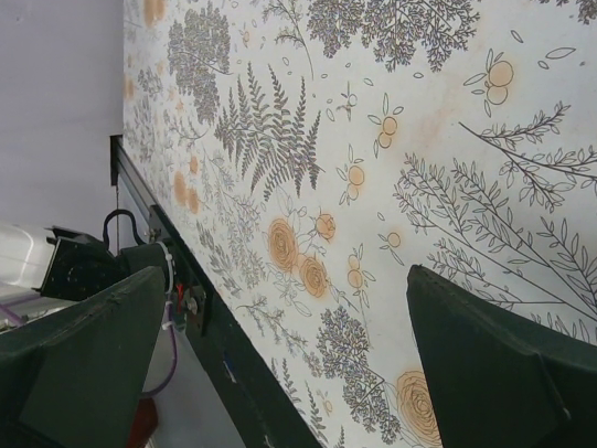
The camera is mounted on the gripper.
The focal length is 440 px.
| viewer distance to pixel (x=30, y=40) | 58 cm. |
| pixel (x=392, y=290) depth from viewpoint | 23 cm. |
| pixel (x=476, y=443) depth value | 10 cm. |
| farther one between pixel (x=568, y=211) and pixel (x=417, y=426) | Pixel (x=417, y=426). |
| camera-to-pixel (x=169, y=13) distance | 45 cm. |
